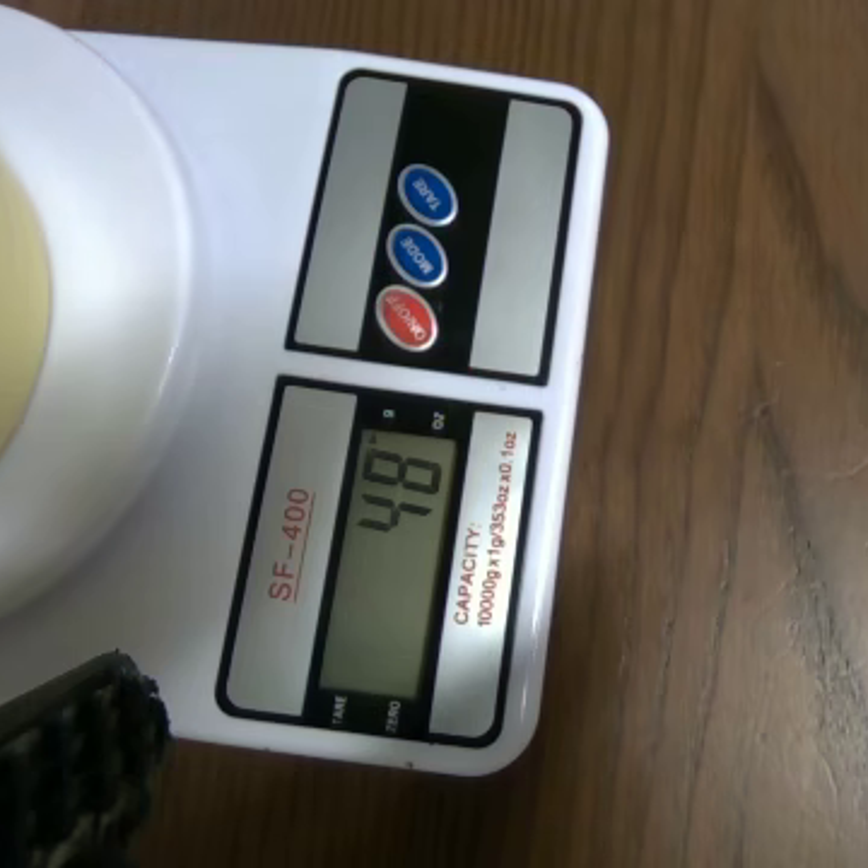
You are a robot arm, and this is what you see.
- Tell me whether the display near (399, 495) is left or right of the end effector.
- left
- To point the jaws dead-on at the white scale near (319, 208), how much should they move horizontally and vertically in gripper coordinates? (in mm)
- 46 millimetres left, then 41 millimetres up
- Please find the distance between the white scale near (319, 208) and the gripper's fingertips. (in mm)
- roughly 122 millimetres
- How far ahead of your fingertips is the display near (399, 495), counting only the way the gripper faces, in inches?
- roughly 2.7 inches
